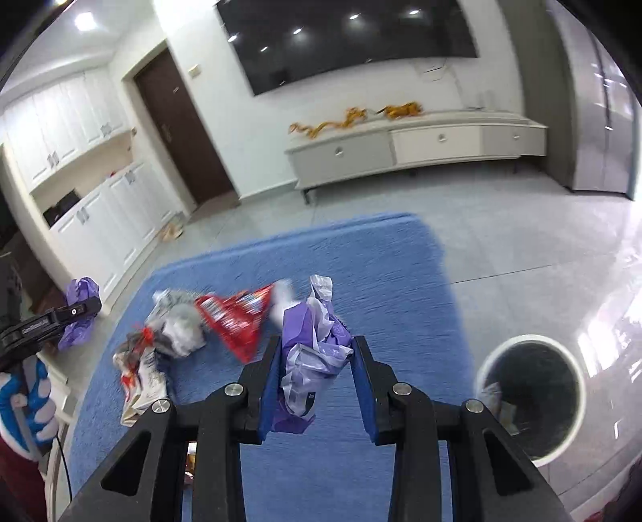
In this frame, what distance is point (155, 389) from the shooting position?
0.221 metres

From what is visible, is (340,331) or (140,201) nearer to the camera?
(340,331)

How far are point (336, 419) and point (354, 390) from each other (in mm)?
29

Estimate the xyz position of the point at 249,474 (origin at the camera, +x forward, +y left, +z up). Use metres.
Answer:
(0.156, 0.057, -0.166)

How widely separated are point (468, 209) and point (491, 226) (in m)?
0.180

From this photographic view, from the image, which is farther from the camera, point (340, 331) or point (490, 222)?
point (490, 222)

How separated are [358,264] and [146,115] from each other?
3.030 metres

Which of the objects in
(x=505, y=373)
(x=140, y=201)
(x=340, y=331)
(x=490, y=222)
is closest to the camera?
(x=340, y=331)

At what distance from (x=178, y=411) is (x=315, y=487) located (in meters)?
0.141

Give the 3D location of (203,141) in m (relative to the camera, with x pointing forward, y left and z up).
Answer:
(2.077, 1.175, 1.433)

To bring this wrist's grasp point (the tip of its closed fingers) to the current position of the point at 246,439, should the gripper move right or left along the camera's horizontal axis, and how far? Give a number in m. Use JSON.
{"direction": "left", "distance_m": 0.022}

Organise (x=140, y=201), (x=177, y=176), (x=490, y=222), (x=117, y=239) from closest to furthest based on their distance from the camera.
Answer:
(x=490, y=222), (x=117, y=239), (x=140, y=201), (x=177, y=176)

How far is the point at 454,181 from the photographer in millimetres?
1293

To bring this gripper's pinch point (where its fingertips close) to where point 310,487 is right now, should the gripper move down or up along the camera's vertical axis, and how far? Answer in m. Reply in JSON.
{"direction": "down", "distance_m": 0.122}

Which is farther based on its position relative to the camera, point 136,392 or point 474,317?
point 474,317

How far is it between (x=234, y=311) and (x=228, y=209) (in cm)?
207.5

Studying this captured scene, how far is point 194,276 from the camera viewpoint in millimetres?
411

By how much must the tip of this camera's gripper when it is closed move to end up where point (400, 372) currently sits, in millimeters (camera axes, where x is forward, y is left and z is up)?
(59, -69, -41)

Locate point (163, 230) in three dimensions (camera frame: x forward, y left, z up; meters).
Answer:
(2.273, 1.660, 0.534)

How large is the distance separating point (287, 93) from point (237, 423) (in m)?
1.771

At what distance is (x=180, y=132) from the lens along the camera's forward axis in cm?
200.4

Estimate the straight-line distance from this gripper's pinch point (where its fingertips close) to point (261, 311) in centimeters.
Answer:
14.7

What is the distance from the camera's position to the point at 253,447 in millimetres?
175

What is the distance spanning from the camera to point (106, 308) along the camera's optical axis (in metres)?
1.546

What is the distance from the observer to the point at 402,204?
4.126 ft

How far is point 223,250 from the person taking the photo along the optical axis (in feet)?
1.437

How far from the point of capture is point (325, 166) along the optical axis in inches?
54.54
